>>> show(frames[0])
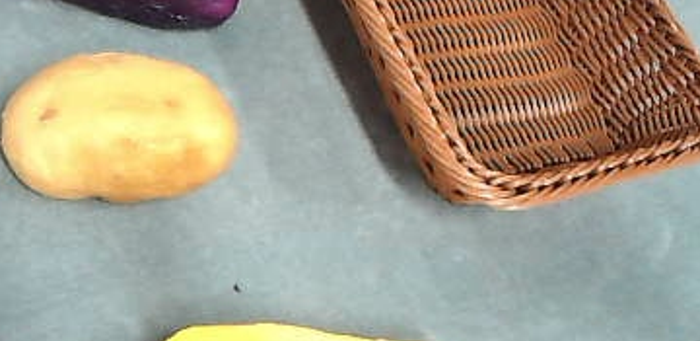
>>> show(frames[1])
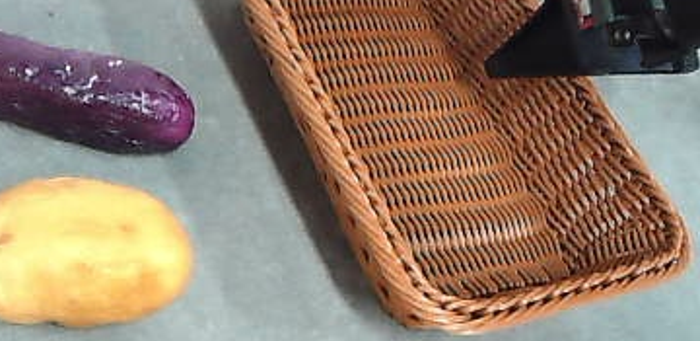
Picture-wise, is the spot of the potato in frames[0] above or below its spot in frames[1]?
Above.
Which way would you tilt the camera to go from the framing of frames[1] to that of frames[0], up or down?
Down.
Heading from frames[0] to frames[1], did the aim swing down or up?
Up.
